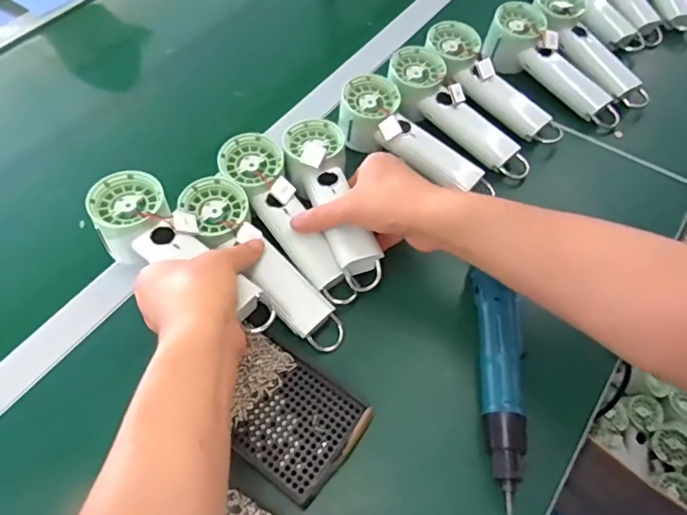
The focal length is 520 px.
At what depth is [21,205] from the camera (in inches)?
47.93

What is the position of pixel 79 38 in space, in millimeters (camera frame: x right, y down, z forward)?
(-634, -528, 1241)

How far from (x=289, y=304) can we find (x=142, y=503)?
21.4cm

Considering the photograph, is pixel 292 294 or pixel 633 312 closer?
pixel 633 312

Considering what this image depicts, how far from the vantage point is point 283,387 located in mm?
437

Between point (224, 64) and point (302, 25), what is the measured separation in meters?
0.230

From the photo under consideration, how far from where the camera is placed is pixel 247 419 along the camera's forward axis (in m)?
0.422

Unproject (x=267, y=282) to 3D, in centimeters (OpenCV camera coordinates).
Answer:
(-6.8, 2.1, 47.0)

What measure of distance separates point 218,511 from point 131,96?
1275 mm

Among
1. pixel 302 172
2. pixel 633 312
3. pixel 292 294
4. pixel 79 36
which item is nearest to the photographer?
pixel 633 312

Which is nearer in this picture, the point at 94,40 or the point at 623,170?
the point at 623,170

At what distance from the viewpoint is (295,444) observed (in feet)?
1.352

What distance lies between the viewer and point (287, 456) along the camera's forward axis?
0.408 m

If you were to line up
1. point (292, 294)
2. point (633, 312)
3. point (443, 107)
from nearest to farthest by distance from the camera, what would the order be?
point (633, 312) → point (292, 294) → point (443, 107)

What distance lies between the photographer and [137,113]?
4.466ft

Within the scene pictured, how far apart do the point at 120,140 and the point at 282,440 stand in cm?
117.8

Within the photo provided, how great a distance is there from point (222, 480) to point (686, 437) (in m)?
0.927

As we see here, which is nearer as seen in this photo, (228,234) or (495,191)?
(228,234)

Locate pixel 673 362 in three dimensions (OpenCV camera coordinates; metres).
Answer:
(0.220, 0.069, 0.349)

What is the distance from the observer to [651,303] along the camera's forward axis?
34.8 cm

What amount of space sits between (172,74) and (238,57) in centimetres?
17.6

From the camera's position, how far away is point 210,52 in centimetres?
134.5

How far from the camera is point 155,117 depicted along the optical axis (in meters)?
1.385
